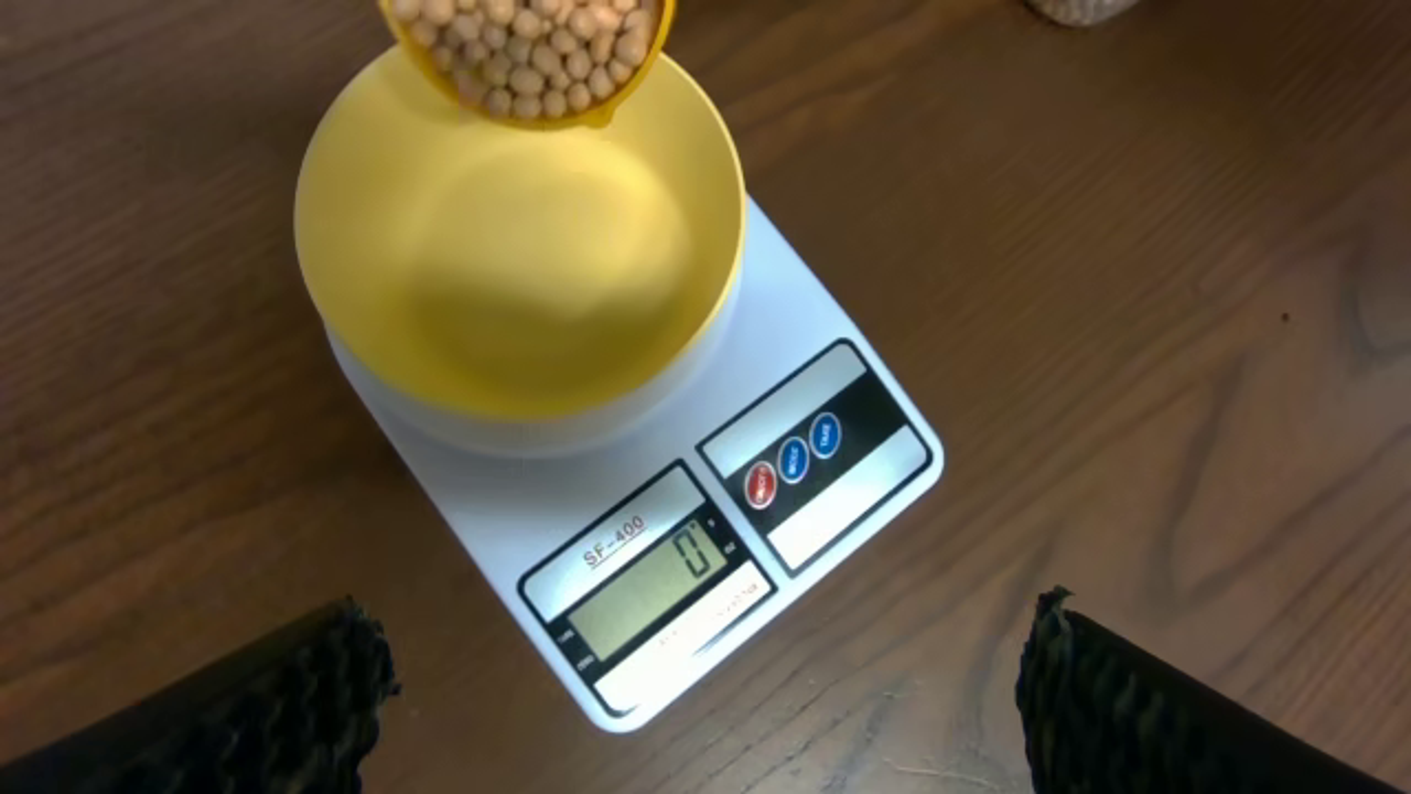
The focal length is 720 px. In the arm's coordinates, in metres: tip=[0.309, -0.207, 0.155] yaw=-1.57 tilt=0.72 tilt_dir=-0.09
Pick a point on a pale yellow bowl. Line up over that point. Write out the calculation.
Pale yellow bowl: pixel (521, 254)
Going straight down, the gripper lands at: (672, 615)
Error right in the image ≈ -0.053 m
Error up in the image ≈ 0.113 m
Image right, in the arm's axes = (cos(yaw), sin(yaw)) = (cos(-1.57), sin(-1.57)) = (0.001, -1.000)
Image up, in the arm's axes = (-sin(yaw), cos(yaw)) = (1.000, 0.001)
Move = error right × image right + error up × image up = -0.053 × (0.001, -1.000) + 0.113 × (1.000, 0.001) = (0.113, 0.053) m
Target = tip + move = (0.309, -0.207) + (0.113, 0.053) = (0.422, -0.154) m
Length of the move = √(0.113² + 0.053²) = 0.125 m
Lined up before the move (within 0.02 m)? 0.125 ≥ 0.02, so no
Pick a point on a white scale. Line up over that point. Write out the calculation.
White scale: pixel (649, 541)
Going straight down, the gripper lands at: (672, 615)
Error right in the image ≈ -0.009 m
Error up in the image ≈ 0.023 m
Image right, in the arm's axes = (cos(yaw), sin(yaw)) = (cos(-1.57), sin(-1.57)) = (0.001, -1.000)
Image up, in the arm's axes = (-sin(yaw), cos(yaw)) = (1.000, 0.001)
Move = error right × image right + error up × image up = -0.009 × (0.001, -1.000) + 0.023 × (1.000, 0.001) = (0.023, 0.009) m
Target = tip + move = (0.309, -0.207) + (0.023, 0.009) = (0.332, -0.198) m
Length of the move = √(0.023² + 0.009²) = 0.025 m
Lined up before the move (within 0.02 m)? 0.025 ≥ 0.02, so no
